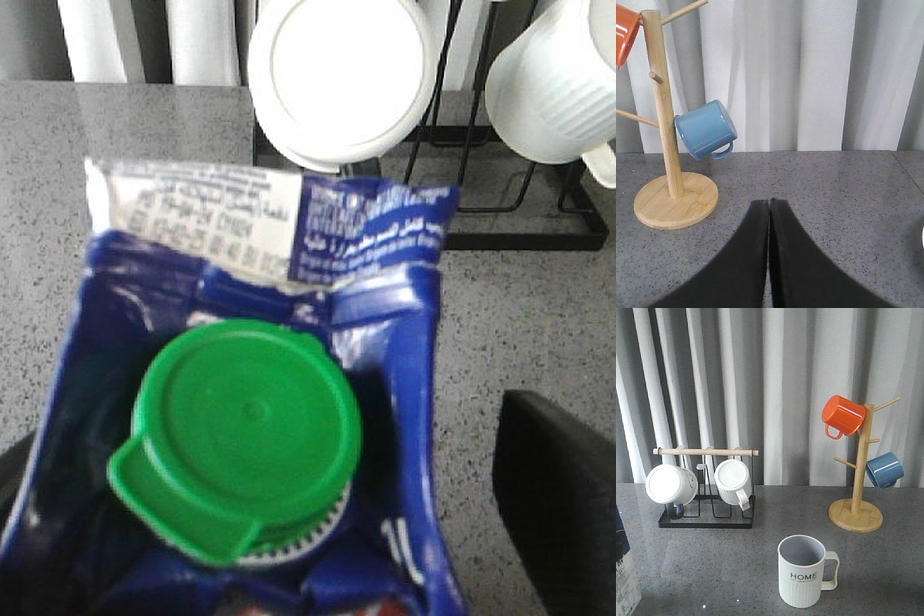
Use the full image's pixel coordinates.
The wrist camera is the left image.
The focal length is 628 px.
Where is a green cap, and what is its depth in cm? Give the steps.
Position in the image: (244, 433)
Opposite edges: (195, 561), (290, 330)
Span in pixels = √((290 - 195)² + (561 - 330)²) = 250 px
True span ≈ 3.4 cm
Depth = focal length · true span / span in pixels = 628 · 3.4 / 250 = 8.5 cm
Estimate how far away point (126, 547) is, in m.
0.084
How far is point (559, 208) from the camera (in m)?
0.422
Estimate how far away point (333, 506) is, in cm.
9.0
